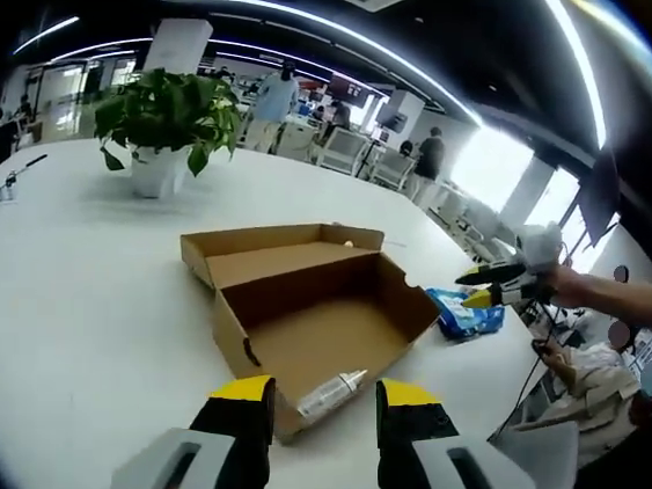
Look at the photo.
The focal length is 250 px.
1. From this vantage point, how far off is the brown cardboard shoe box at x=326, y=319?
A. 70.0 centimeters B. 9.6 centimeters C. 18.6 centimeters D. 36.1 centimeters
D
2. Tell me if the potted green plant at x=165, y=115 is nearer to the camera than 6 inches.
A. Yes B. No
B
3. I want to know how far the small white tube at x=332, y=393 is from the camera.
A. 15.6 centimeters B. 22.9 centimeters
B
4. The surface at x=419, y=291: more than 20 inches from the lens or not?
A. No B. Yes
A
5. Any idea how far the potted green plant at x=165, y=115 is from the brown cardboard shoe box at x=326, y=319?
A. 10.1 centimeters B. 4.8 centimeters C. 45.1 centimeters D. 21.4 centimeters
C
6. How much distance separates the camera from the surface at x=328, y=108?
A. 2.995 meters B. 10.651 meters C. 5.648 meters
A
